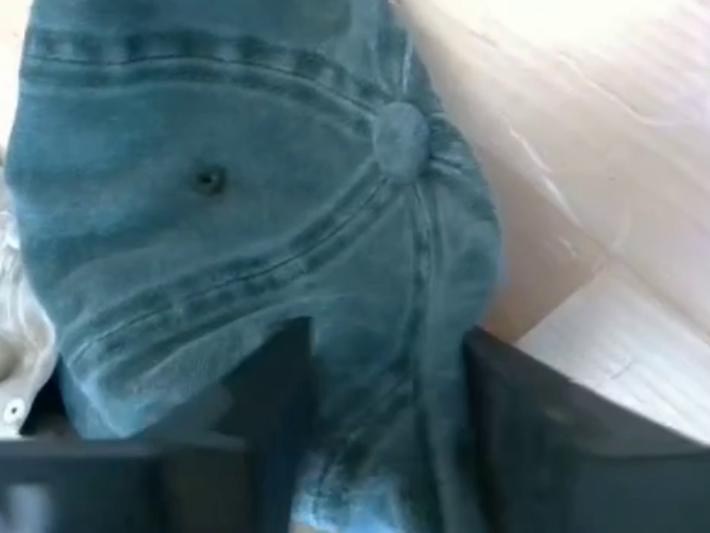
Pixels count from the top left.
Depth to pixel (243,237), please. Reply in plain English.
Approximately 119 millimeters.
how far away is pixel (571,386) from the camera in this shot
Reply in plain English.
About 74 millimeters from the camera.
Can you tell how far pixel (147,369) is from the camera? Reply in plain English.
119 millimeters, roughly.
